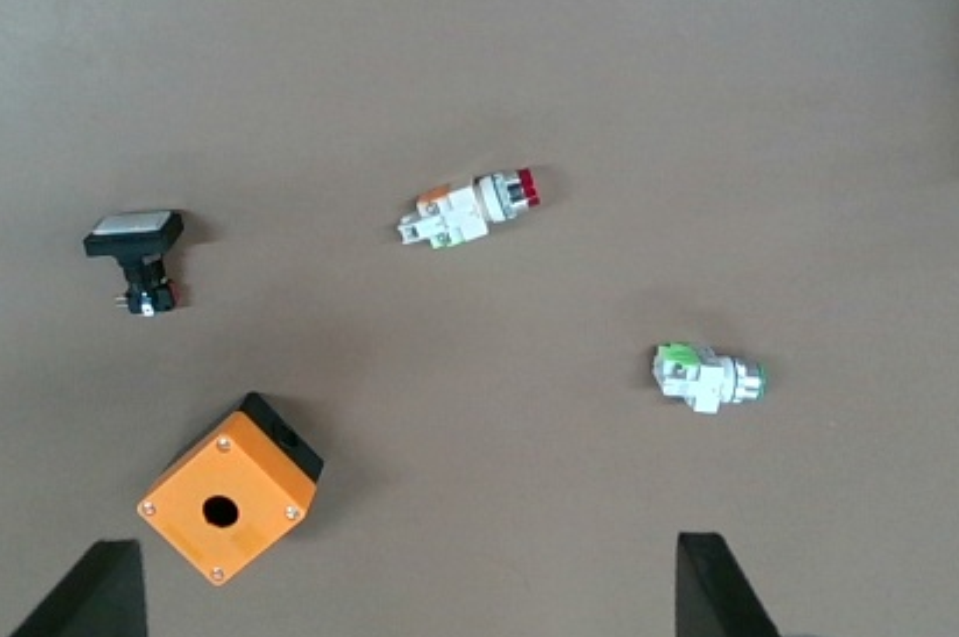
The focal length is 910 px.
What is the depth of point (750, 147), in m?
0.54
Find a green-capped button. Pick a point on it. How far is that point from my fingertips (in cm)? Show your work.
Where the fingertips would meet: at (416, 557), depth: about 16.4 cm
Green-capped button: at (711, 377), depth: about 54.1 cm
Ahead = object depth - fingertip depth = 54.1 - 16.4 = 37.7 cm
Right of the fingertips: about 15.3 cm
Down from the fingertips: about 3.4 cm
Total distance = sqrt(ahead^2 + right^2 + down^2) = sqrt(37.7^2 + 15.3^2 + 3.4^2) = 40.8 cm
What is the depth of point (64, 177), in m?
0.56
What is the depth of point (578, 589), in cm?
61.8
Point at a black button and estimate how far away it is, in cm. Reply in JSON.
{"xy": [138, 254], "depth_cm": 52.9}
